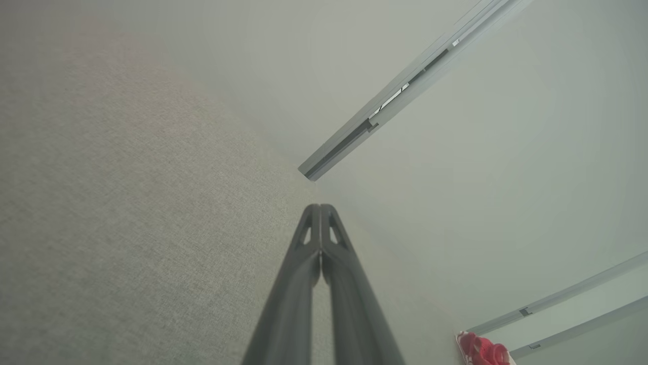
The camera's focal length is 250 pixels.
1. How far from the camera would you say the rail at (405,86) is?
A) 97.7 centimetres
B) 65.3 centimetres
B)
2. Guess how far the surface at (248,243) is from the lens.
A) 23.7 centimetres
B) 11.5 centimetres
A)
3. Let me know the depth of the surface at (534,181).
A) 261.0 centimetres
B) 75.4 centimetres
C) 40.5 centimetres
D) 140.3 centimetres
B)
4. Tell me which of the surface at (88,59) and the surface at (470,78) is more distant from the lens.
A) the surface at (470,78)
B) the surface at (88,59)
A)
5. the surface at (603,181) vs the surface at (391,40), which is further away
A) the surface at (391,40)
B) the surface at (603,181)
B)
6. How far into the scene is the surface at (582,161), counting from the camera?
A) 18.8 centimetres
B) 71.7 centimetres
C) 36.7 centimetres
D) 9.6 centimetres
B)
